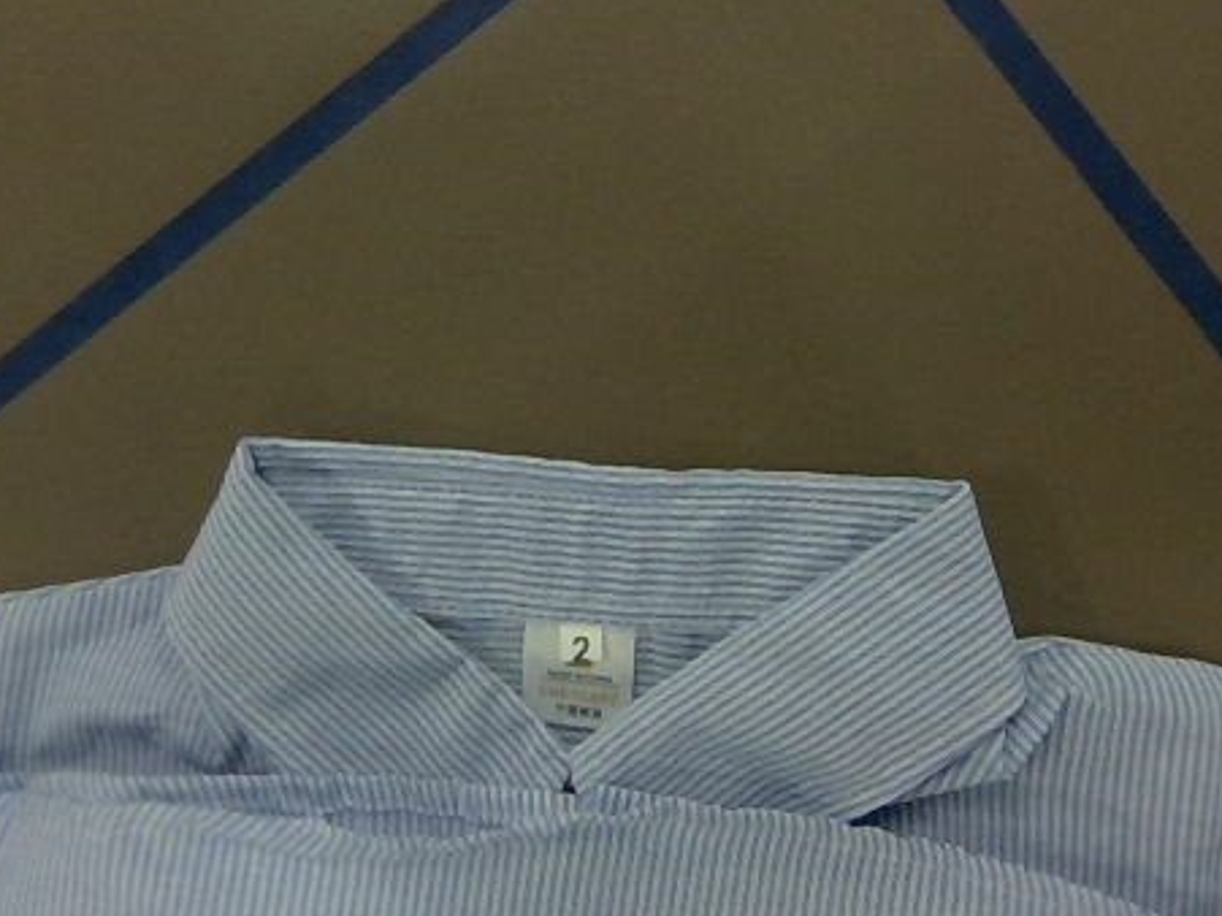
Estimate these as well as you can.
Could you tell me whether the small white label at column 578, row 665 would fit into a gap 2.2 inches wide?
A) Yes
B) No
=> A
